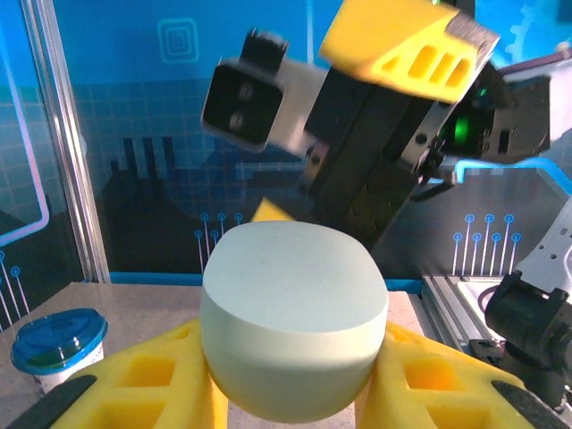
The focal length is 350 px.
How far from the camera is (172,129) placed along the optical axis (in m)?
0.692

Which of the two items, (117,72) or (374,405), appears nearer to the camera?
(374,405)

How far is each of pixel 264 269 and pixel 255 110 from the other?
0.147m

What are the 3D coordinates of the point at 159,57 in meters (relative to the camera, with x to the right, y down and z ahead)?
(-0.239, -0.296, 0.654)

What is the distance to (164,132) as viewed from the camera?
27.43 inches

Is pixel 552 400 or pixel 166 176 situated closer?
pixel 552 400

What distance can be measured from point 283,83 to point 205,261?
633 mm

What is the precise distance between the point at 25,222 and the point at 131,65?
35.3 centimetres

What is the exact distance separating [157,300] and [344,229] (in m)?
0.568

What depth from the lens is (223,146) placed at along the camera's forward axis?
27.19 inches

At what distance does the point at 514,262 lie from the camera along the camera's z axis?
690mm

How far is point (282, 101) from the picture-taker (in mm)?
200

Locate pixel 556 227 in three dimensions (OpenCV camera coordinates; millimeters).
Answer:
(291, 15, 370)

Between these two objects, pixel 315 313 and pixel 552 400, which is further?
pixel 552 400

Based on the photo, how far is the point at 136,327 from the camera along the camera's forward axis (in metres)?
0.587

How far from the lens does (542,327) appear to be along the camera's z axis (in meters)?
0.342

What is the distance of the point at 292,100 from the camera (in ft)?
0.660
